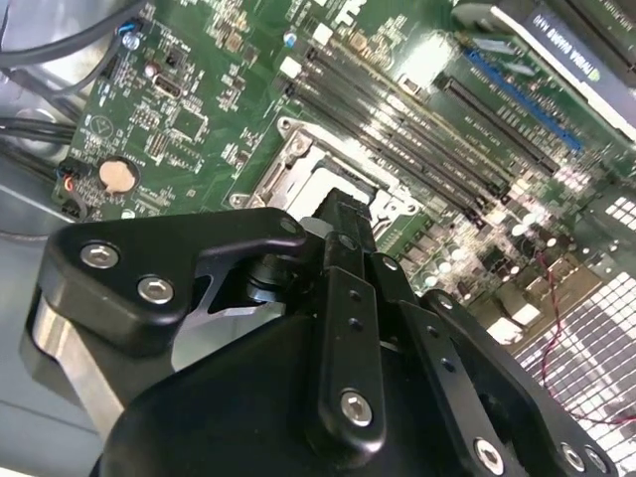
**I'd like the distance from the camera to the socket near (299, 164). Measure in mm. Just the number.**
229

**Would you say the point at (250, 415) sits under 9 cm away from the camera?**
yes

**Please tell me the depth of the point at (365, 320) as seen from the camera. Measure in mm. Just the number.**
89

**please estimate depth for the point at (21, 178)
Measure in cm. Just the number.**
24.3

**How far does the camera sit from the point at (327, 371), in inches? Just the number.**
2.7

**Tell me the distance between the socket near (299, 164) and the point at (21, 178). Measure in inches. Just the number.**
6.9

